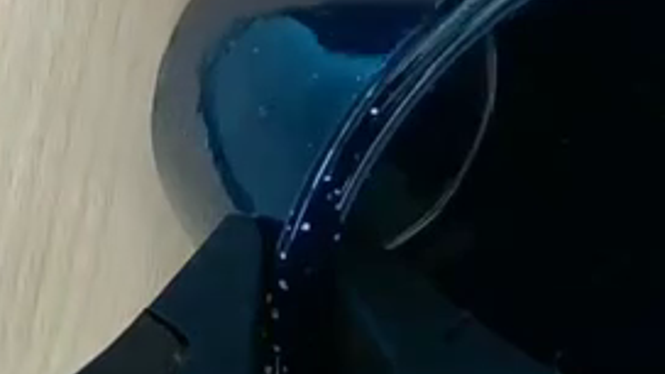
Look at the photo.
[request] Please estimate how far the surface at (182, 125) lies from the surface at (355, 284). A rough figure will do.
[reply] ~0.09 m
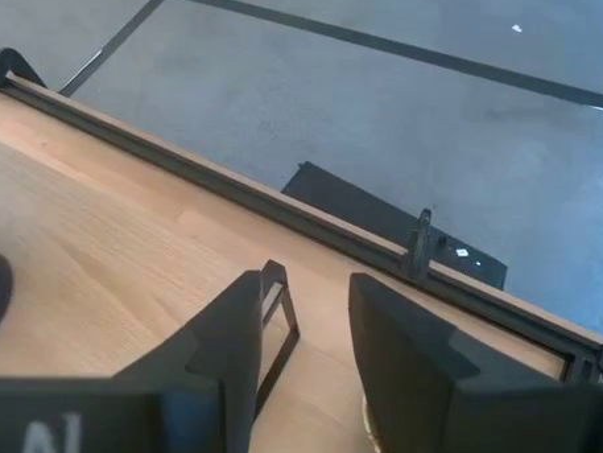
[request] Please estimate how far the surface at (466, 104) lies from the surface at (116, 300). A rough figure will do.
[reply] ~1.54 m
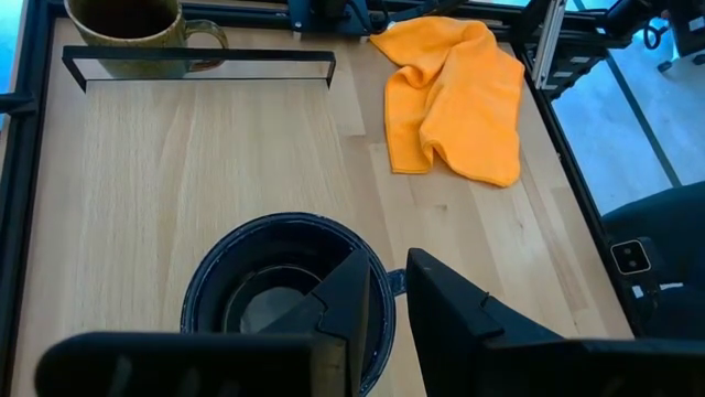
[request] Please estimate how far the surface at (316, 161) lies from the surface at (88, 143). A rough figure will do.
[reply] ~0.17 m
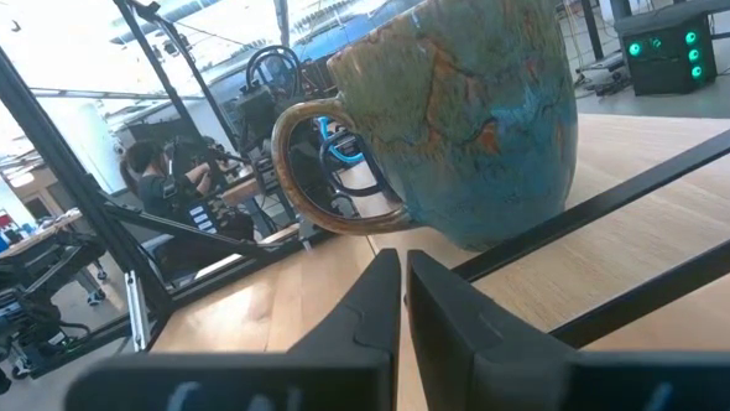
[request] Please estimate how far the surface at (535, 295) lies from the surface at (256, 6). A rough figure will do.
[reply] ~4.69 m
